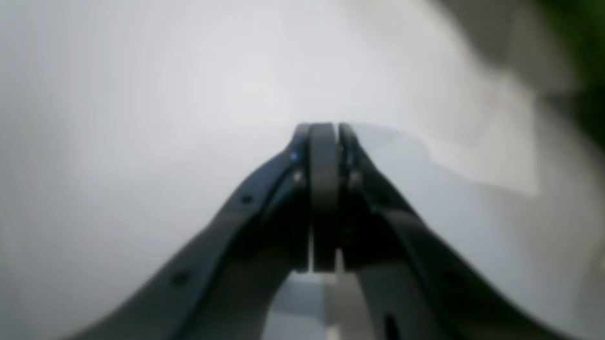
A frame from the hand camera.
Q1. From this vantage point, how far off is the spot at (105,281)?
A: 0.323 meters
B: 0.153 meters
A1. B

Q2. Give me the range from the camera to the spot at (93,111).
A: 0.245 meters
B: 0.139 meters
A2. B

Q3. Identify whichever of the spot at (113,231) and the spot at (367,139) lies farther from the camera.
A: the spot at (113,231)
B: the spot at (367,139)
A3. A

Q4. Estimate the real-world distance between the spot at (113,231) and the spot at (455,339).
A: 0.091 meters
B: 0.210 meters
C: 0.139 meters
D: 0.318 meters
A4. C

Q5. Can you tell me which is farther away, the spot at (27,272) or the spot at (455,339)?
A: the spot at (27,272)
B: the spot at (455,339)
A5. A

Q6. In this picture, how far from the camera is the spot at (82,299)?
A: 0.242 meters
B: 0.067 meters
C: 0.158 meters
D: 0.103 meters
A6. C

